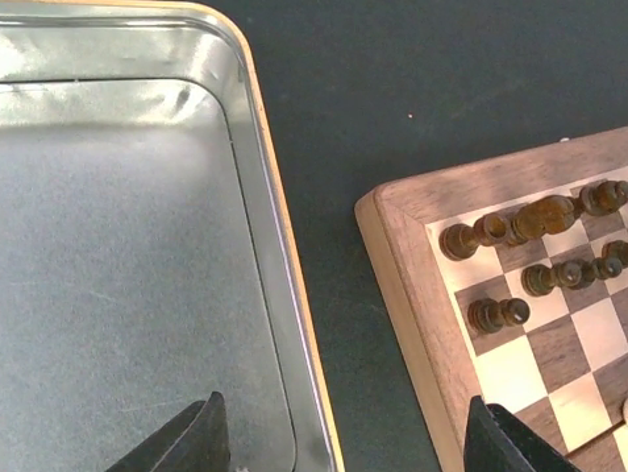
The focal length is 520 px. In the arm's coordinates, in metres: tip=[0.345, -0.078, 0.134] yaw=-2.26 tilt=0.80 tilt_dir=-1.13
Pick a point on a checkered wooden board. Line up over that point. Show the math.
Checkered wooden board: pixel (626, 462)
Where the gripper would land: (224, 405)
Offset right in the image ≈ 0.191 m
Offset up in the image ≈ -0.027 m
Image right, in the arm's axes = (cos(yaw), sin(yaw)) = (cos(-2.26), sin(-2.26)) = (-0.636, -0.772)
Image up, in the arm's axes = (-sin(yaw), cos(yaw)) = (0.772, -0.636)
Move = offset right · image right + offset up · image up = 0.191 · (-0.636, -0.772) + (-0.027) · (0.772, -0.636) = (-0.142, -0.130) m
Target = tip + move = (0.345, -0.078) + (-0.142, -0.130) = (0.203, -0.208) m
Distance to move = √((-0.142)² + (-0.130)²) = 0.193 m
Already lined up (within 0.02 m)? 0.193 ≥ 0.02, so no
